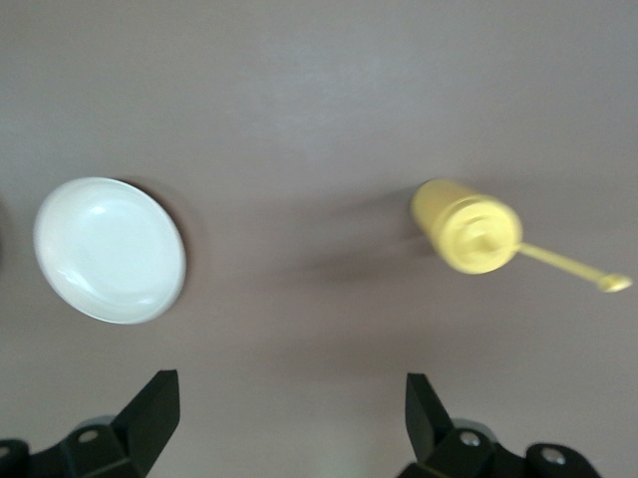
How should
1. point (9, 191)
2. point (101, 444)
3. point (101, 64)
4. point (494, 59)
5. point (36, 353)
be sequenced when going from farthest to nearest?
point (36, 353), point (9, 191), point (101, 64), point (494, 59), point (101, 444)

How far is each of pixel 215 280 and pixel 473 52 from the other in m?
0.420

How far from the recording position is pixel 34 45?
1.513 feet

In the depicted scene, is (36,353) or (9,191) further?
(36,353)

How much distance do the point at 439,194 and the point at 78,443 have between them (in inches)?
13.96

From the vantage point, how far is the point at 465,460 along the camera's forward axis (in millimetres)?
95

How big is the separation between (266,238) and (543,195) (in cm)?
34.4

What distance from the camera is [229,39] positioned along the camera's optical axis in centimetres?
44.1

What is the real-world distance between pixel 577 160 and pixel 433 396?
43.6cm

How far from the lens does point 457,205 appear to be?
32.4 centimetres

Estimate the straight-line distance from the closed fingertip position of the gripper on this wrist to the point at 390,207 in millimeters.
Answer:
343

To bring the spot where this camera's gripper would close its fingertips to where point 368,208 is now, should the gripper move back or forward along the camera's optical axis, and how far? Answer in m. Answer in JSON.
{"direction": "forward", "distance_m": 0.316}

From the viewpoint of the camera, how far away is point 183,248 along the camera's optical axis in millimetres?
515

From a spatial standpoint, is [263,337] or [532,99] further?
[263,337]

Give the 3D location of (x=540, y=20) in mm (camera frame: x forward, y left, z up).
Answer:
(410, -235, 236)

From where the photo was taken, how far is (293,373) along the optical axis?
554 millimetres

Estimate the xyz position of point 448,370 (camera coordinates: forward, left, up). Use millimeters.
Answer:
(532, -175, -181)

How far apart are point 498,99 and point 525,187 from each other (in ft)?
0.358

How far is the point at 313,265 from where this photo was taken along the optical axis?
50.6 cm

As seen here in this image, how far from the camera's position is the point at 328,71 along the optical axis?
17.36 inches

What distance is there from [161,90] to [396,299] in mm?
393

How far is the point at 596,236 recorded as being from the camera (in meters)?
0.466

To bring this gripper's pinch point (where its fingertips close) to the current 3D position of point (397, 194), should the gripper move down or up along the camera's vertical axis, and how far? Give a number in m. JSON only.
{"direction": "up", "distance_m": 0.116}

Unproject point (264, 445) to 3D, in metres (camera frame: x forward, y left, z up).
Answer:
(0.593, 0.088, -0.318)

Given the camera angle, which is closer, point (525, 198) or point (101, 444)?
point (101, 444)

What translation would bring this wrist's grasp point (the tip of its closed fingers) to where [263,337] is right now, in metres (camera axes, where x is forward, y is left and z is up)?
(0.378, 0.070, -0.076)

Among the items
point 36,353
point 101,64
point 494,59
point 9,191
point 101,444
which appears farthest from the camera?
point 36,353
